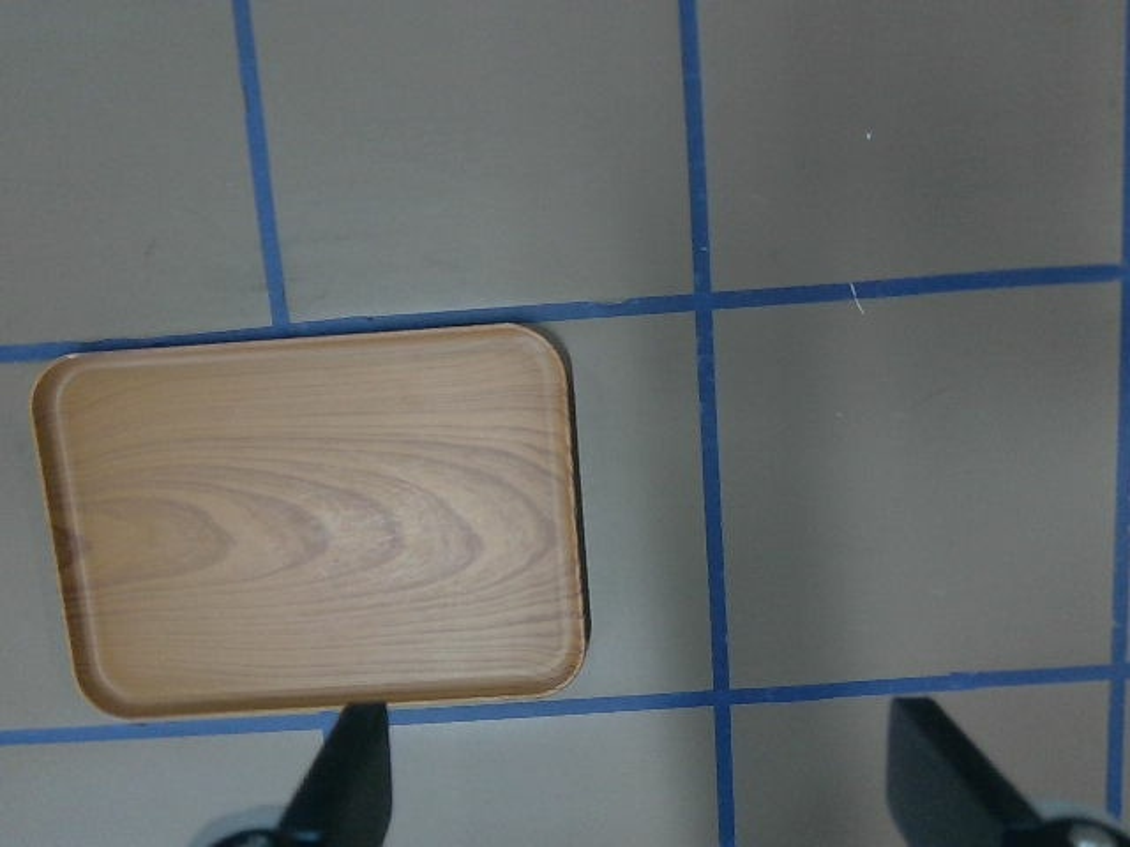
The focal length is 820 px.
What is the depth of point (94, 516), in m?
0.483
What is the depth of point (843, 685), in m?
0.498
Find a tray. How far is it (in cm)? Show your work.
Position in the image: (301, 521)
Endpoints: (55, 541), (576, 506)
Size in pixels = sqrt((576 - 55)^2 + (541 - 506)^2) = 522 px
True size: about 31.0 cm
Depth = focal length * true size / size in pixels = 820 * 31.0 / 522 = 48.7 cm
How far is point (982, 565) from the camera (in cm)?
48.6
